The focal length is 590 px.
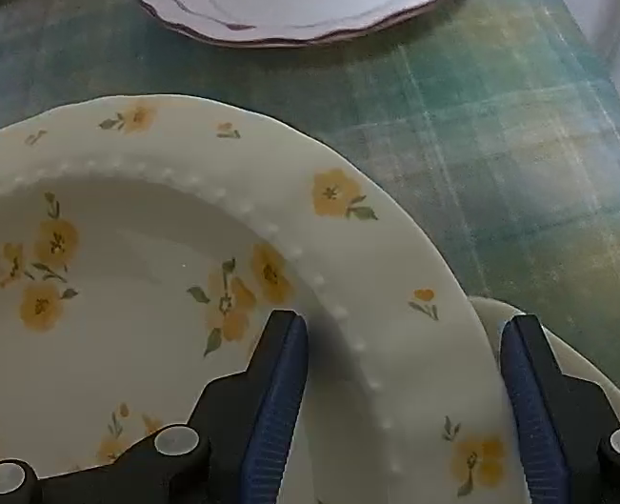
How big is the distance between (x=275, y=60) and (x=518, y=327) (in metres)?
0.19

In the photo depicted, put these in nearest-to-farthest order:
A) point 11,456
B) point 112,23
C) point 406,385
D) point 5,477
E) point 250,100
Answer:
point 5,477 < point 406,385 < point 11,456 < point 250,100 < point 112,23

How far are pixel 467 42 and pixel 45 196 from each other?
0.613 ft

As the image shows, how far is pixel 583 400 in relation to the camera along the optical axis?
87mm

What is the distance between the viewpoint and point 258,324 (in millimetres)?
139

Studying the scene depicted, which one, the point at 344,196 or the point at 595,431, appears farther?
the point at 344,196

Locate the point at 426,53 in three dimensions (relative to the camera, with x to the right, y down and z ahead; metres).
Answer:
(0.050, -0.086, 0.243)

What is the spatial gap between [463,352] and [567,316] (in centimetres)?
9.4

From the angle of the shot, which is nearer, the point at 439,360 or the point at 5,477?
the point at 5,477

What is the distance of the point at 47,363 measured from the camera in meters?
0.15

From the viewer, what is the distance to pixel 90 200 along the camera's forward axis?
0.15 m

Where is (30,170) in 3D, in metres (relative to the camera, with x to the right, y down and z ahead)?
(-0.080, -0.021, 0.152)

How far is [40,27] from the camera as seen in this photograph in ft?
0.98

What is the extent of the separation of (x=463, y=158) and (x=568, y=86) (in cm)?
6.1

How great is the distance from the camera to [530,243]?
19.7cm

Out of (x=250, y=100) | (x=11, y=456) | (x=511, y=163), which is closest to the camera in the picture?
(x=11, y=456)

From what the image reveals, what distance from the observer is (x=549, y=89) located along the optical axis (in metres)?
0.23

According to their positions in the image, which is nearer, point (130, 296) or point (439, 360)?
point (439, 360)

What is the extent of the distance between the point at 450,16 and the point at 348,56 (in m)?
0.05

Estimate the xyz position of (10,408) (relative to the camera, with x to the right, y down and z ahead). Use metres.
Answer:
(-0.088, 0.047, 0.152)

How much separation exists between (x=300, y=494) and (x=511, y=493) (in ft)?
0.15

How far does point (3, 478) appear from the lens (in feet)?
0.25

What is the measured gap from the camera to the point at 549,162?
20.9cm
